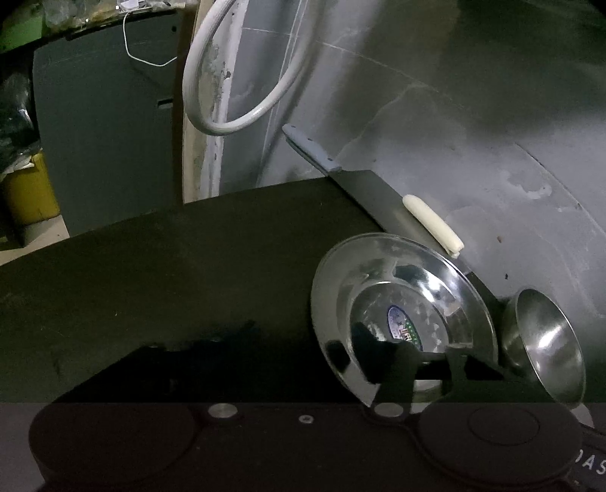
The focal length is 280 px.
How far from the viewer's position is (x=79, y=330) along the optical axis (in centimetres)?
13.3

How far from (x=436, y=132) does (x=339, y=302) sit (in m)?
0.221

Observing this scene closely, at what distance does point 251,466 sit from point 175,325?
13.6 cm

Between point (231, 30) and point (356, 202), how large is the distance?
0.341 meters

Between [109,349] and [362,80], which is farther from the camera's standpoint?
[362,80]

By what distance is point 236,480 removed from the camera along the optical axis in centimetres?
3.9

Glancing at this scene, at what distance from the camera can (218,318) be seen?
0.562 ft

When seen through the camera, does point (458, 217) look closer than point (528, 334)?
No

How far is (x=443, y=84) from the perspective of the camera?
0.762ft

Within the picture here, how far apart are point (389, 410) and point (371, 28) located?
0.394m

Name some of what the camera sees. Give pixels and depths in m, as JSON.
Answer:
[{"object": "dark table", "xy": [171, 265], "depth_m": 0.186}, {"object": "grey handle", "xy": [311, 148], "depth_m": 0.325}]

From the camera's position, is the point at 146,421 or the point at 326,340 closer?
the point at 146,421

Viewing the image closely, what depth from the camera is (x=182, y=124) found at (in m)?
0.467

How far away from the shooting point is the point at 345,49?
304 mm

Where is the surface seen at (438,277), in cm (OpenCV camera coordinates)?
(11.1, 1.4, 21.7)

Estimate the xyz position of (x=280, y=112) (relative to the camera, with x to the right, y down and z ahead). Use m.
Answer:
(-0.045, -0.265, 0.454)

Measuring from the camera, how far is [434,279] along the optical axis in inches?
8.56

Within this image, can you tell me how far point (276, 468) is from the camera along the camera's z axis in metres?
0.042
